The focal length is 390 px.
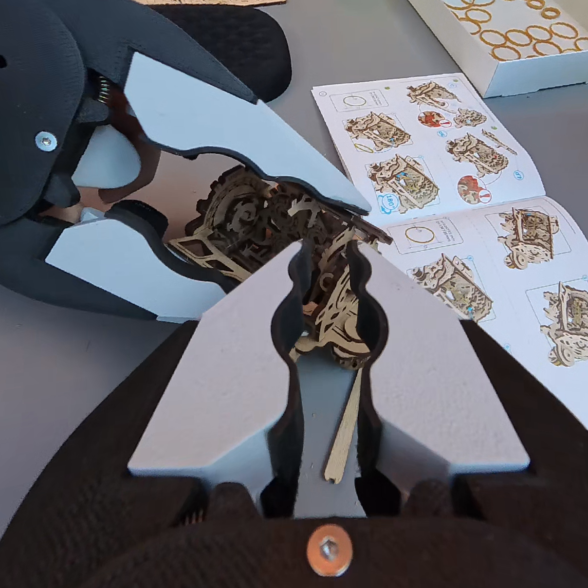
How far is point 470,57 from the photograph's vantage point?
32.0 cm

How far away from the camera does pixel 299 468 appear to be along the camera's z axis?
0.634ft

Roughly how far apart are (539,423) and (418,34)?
420 mm

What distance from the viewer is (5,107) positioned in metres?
0.124

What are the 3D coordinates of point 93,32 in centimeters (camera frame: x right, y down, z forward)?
(-6.0, -8.1, 12.5)

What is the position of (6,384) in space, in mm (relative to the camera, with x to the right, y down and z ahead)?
(-142, 44, 220)

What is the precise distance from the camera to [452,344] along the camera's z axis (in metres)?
0.085

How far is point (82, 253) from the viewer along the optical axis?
0.472 feet

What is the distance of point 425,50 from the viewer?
35.3cm

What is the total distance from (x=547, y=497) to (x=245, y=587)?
4.5cm

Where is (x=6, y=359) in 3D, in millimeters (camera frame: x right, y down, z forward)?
(-146, 33, 226)

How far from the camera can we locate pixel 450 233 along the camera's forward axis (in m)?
0.247

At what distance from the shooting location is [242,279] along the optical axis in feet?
0.573

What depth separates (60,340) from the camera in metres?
0.230
